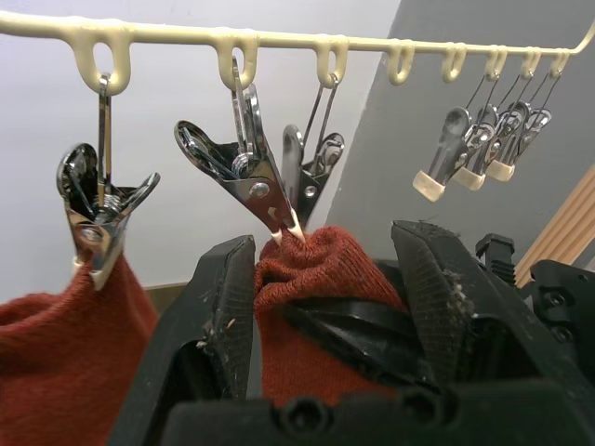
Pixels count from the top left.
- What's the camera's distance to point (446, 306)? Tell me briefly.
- In camera coordinates, point (446, 306) has a depth of 7 centimetres.
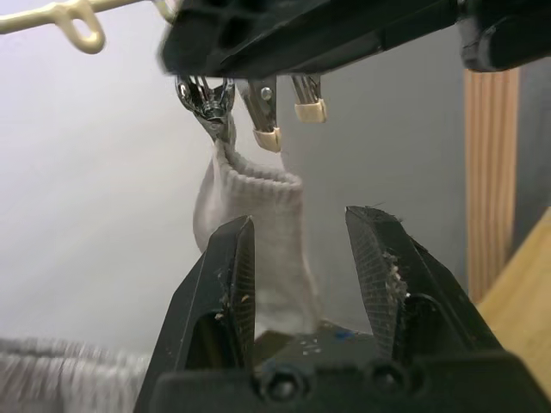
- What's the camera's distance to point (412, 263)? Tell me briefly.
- In camera coordinates, point (412, 263) has a depth of 7 centimetres.
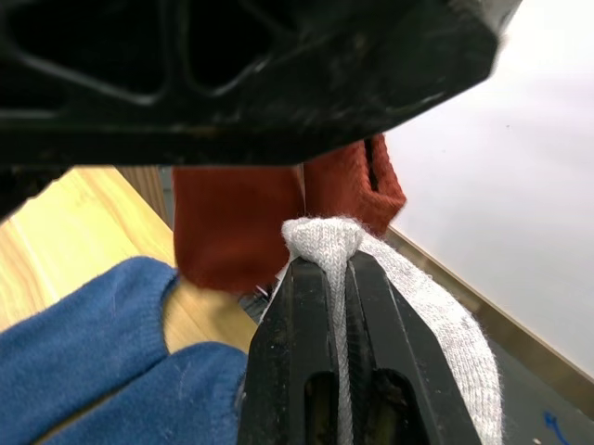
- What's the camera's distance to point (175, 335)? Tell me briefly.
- In camera coordinates, point (175, 335) has a depth of 26 centimetres.
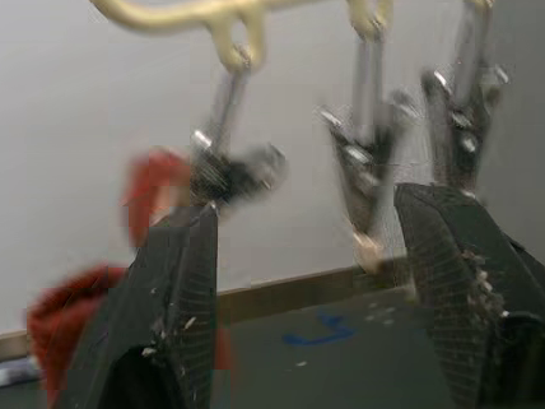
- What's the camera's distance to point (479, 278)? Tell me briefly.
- In camera coordinates, point (479, 278) has a depth of 7 centimetres.
